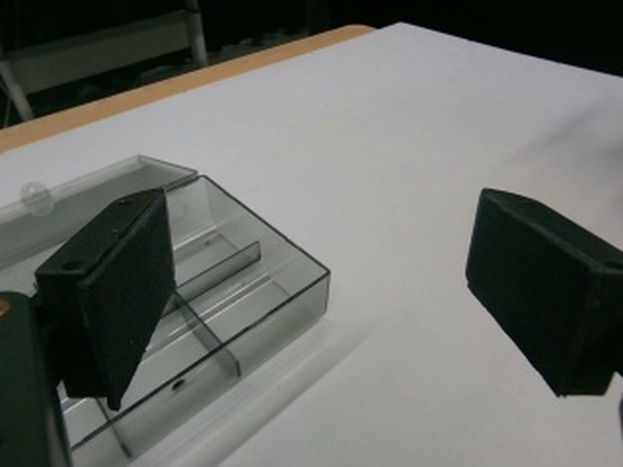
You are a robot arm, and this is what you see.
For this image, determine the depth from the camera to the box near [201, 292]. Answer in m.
around 0.256 m
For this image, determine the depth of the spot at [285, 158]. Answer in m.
around 0.389 m
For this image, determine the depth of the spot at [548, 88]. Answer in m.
around 0.511 m
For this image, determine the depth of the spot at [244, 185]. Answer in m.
around 0.357 m
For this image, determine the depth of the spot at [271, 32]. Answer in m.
around 2.341 m
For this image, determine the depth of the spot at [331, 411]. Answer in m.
around 0.210 m
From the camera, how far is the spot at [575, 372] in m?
around 0.081 m
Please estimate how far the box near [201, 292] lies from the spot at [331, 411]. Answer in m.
around 0.104 m
